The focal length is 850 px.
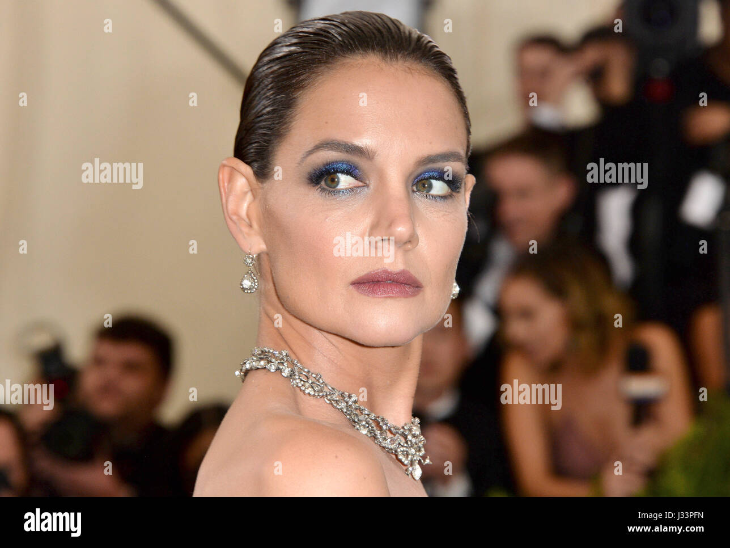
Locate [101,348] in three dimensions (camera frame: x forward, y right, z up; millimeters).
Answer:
(4334, -1337, -379)

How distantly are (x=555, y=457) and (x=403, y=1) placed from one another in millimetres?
2509

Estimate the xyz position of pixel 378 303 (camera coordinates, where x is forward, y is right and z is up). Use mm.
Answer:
(1369, 22, -47)

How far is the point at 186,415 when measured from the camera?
4.24 meters

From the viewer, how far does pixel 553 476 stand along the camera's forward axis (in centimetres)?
389

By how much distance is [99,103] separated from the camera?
16.5 ft

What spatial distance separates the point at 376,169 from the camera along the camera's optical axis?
136cm

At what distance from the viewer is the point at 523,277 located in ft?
13.1

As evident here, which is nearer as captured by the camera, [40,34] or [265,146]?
[265,146]

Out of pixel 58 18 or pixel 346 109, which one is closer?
pixel 346 109

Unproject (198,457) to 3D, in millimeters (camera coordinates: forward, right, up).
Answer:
(3821, -745, -821)

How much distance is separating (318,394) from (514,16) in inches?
167

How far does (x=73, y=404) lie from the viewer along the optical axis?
166 inches

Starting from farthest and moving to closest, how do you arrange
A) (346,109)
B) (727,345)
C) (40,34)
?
(40,34) → (727,345) → (346,109)

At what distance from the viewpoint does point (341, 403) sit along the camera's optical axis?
145cm

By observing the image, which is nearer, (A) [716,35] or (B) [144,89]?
(A) [716,35]

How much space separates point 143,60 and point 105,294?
142cm

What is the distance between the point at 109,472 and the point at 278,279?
2.86m

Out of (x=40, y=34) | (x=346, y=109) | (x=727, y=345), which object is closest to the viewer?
(x=346, y=109)

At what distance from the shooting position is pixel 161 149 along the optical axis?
5.10m

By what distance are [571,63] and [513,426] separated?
1841 millimetres

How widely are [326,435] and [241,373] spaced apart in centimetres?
37
